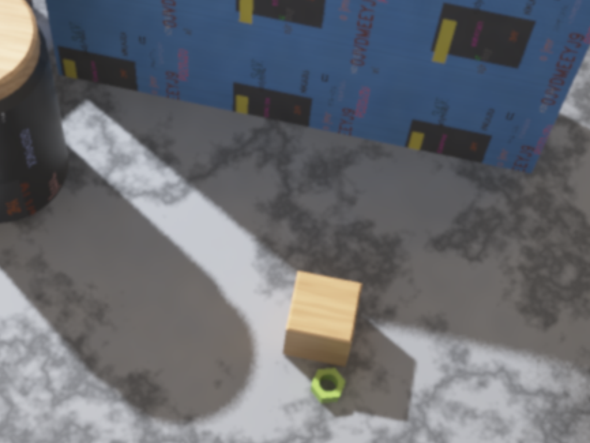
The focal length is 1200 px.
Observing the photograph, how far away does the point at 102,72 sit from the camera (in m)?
0.721

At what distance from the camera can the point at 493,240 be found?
69.8 centimetres

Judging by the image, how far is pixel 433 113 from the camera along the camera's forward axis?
688 millimetres

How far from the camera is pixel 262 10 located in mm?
638

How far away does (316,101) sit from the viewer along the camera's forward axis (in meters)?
0.701

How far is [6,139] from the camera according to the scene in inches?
23.90

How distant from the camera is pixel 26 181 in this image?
2.130 ft

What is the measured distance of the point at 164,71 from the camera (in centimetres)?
70.6

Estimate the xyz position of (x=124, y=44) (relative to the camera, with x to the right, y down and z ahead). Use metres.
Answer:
(-0.099, -0.103, 0.691)

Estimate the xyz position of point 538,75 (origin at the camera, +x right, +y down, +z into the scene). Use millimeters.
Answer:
(130, -78, 638)

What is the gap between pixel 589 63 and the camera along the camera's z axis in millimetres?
764
